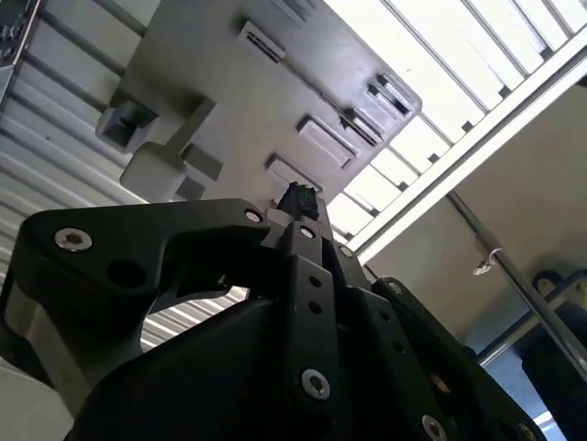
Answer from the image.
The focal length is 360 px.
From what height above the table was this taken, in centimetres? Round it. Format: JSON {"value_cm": 32}
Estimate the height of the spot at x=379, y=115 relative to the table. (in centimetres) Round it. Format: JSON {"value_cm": 0}
